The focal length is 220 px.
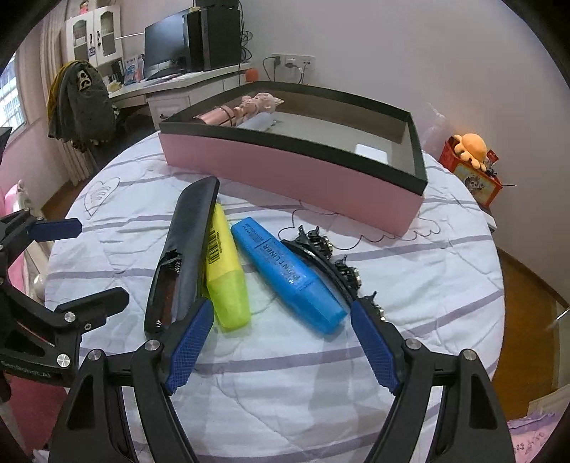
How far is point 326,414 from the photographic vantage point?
0.090 m

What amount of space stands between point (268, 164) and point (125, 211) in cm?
15.5

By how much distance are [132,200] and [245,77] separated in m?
1.158

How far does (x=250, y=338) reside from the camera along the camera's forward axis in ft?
0.394

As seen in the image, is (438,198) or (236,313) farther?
(438,198)

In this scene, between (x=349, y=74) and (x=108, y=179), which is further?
(x=349, y=74)

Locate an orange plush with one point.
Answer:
[470,146]

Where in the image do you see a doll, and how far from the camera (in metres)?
[246, 107], 0.263 metres

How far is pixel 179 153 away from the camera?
0.218m

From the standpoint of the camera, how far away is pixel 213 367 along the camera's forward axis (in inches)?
4.23

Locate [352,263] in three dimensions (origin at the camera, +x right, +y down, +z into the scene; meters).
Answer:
(0.052, 0.014, 0.155)

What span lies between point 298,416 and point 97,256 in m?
0.203

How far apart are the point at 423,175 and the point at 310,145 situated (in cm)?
9.5

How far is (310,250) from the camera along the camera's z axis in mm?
151

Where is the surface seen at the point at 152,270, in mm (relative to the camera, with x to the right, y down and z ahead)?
(-98, 20, 146)

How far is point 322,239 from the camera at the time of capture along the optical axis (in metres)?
0.153

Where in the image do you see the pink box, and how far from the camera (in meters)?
(296, 171), 0.177 meters

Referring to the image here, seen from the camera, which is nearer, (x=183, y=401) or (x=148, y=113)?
(x=183, y=401)

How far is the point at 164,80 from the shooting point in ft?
2.446

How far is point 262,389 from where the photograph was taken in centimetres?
10.0
